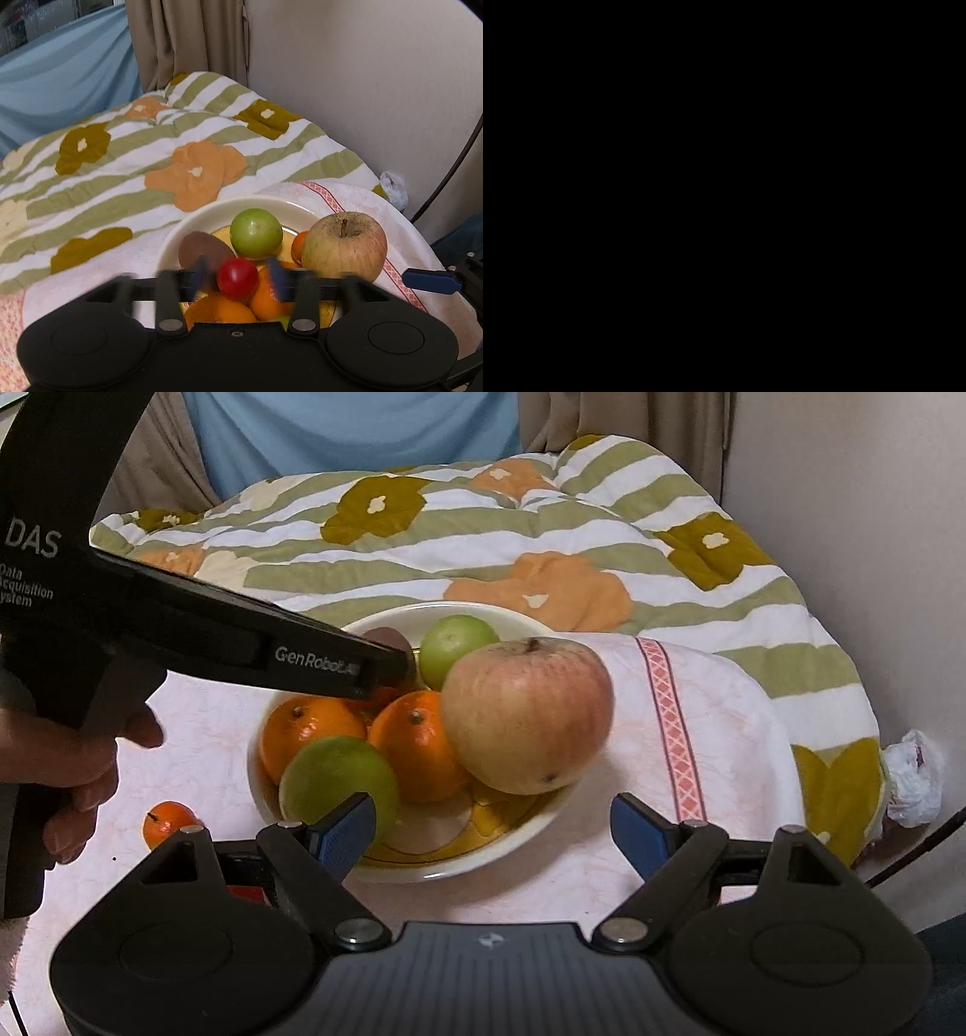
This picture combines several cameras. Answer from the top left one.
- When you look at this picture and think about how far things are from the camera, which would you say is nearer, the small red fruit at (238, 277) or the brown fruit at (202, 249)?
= small red fruit
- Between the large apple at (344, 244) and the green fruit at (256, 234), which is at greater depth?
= green fruit
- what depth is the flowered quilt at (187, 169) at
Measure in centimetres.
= 59.7
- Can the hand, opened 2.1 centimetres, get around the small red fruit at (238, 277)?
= no
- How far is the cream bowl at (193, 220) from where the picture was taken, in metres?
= 0.230
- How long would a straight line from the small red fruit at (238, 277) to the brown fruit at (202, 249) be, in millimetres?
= 56
